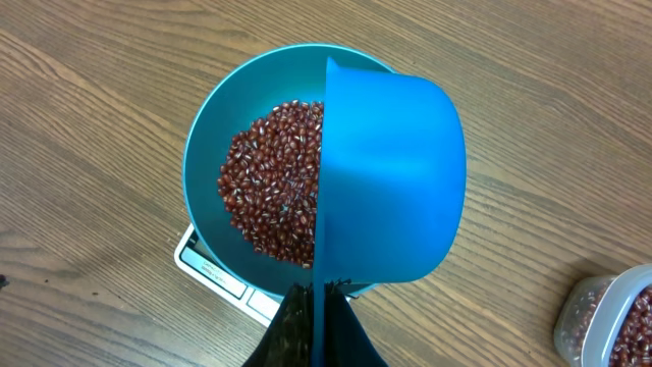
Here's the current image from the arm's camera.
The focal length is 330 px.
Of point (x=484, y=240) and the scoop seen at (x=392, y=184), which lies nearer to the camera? The scoop seen at (x=392, y=184)
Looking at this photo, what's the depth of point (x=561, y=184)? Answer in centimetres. 30.7 centimetres
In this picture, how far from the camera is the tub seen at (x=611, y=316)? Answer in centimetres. 22.5 centimetres
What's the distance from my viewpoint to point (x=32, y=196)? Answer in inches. 12.5 inches
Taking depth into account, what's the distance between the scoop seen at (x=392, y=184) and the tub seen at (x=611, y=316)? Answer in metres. 0.239 metres
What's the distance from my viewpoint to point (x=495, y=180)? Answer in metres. 0.309 metres
